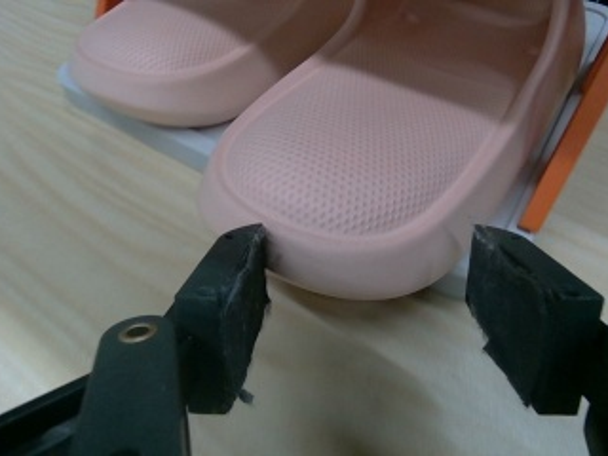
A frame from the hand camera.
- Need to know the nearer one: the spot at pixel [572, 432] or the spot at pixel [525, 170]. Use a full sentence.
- Looking at the spot at pixel [572, 432] and the spot at pixel [525, 170], the camera sits closer to the spot at pixel [572, 432].
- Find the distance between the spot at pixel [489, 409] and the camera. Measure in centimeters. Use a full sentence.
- The distance from the camera to the spot at pixel [489, 409] is 11.4 cm.
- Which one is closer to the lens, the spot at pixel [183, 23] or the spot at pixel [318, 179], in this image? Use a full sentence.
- Of the spot at pixel [183, 23] and the spot at pixel [318, 179], the one in front from the camera's view is the spot at pixel [318, 179].
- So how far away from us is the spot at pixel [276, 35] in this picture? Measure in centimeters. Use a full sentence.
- Looking through the camera, the spot at pixel [276, 35] is about 18.7 cm away.
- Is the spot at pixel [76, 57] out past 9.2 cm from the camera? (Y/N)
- Y.
